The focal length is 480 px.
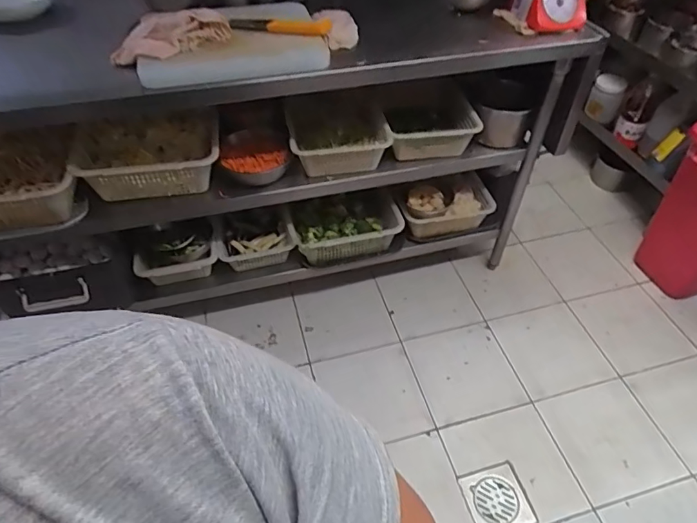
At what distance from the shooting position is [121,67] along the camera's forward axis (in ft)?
3.520

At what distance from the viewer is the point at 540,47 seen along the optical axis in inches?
45.56

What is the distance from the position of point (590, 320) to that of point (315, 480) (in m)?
1.641

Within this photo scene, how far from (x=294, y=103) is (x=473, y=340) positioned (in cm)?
91.4

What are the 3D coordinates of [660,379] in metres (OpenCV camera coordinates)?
(0.959, 0.361, 1.464)

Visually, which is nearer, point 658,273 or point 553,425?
point 553,425

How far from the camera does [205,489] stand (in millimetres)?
161

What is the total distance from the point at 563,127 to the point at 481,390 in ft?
2.597

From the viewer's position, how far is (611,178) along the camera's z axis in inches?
78.80

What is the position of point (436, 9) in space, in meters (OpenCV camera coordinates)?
(0.220, -0.629, 1.191)

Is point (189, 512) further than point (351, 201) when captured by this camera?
No

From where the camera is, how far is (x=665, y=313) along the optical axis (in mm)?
1631

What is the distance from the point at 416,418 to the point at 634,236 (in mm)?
1172

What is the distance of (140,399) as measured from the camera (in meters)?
0.158

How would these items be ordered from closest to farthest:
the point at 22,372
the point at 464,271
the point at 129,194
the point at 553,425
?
the point at 22,372, the point at 129,194, the point at 553,425, the point at 464,271

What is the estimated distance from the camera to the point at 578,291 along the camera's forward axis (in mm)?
1688

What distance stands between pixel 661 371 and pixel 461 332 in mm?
619

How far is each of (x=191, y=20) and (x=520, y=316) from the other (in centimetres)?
130.5

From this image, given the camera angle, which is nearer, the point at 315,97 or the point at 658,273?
the point at 315,97

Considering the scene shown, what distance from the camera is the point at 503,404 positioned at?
1.405 metres

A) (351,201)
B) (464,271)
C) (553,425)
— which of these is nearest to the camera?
(553,425)

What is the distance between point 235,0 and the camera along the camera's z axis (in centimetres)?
129.2

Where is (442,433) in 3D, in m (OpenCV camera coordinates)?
(0.266, 0.488, 1.351)
